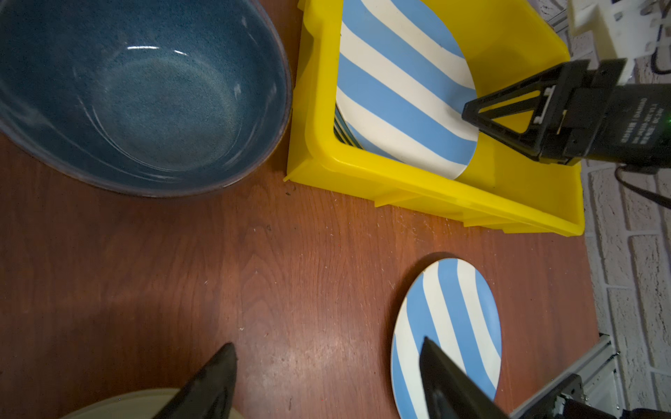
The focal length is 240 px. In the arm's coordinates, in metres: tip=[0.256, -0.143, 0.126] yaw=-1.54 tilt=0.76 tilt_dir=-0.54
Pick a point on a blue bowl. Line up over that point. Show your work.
Blue bowl: pixel (145, 90)
Where the gripper would land: (262, 304)
Gap right in the picture ≈ -0.090 m
Gap up in the picture ≈ 0.145 m
Picture right, in the arm's axes = (cos(yaw), sin(yaw)) = (cos(-1.54), sin(-1.54)) = (0.031, -1.000)
Picture up, in the arm's axes = (-sin(yaw), cos(yaw)) = (1.000, 0.031)
Move = gap right × picture right + gap up × picture up = -0.090 × (0.031, -1.000) + 0.145 × (1.000, 0.031) = (0.142, 0.094) m
Target = tip + move = (0.256, -0.143) + (0.142, 0.094) = (0.398, -0.049) m
Length of the move = √(0.142² + 0.094²) = 0.170 m
Already lined up (within 0.02 m)? 0.170 ≥ 0.02, so no
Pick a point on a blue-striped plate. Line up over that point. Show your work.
Blue-striped plate: pixel (448, 311)
Where the gripper would land: (262, 304)
Gap right in the picture ≈ 0.230 m
Gap up in the picture ≈ -0.028 m
Picture right, in the arm's axes = (cos(yaw), sin(yaw)) = (cos(-1.54), sin(-1.54)) = (0.031, -1.000)
Picture up, in the arm's axes = (-sin(yaw), cos(yaw)) = (1.000, 0.031)
Move = gap right × picture right + gap up × picture up = 0.230 × (0.031, -1.000) + (-0.028) × (1.000, 0.031) = (-0.021, -0.231) m
Target = tip + move = (0.256, -0.143) + (-0.021, -0.231) = (0.235, -0.374) m
Length of the move = √((-0.021)² + (-0.231)²) = 0.232 m
Already lined up (within 0.02 m)? 0.232 ≥ 0.02, so no
